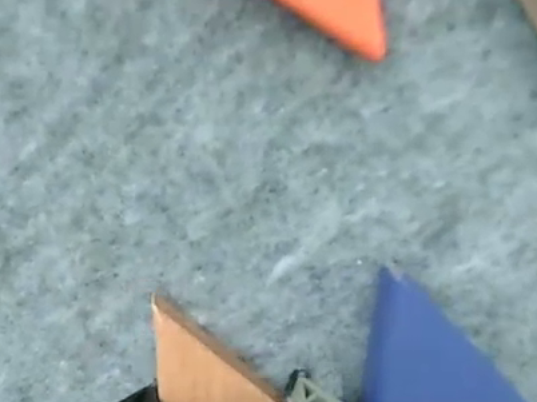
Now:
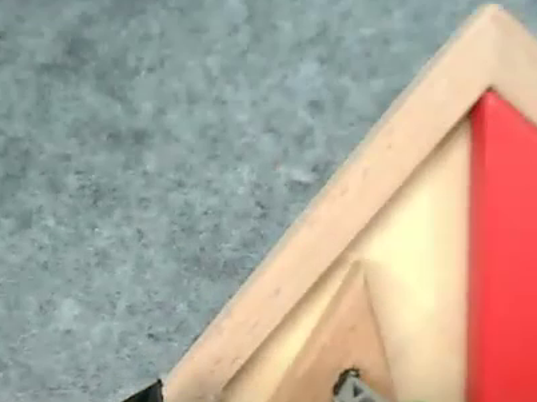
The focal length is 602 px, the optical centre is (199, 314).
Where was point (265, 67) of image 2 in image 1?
out of view
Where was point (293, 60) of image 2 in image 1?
out of view
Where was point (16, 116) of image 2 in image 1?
out of view
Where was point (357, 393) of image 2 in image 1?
on the gripper
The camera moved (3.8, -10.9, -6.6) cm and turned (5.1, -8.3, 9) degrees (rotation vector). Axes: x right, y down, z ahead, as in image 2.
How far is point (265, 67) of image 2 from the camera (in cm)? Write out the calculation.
Same point in image 1: out of view, so can't triangulate
Depth ≈ 11.3 cm
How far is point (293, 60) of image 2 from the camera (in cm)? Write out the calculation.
Same point in image 1: out of view, so can't triangulate
Depth ≈ 11.2 cm
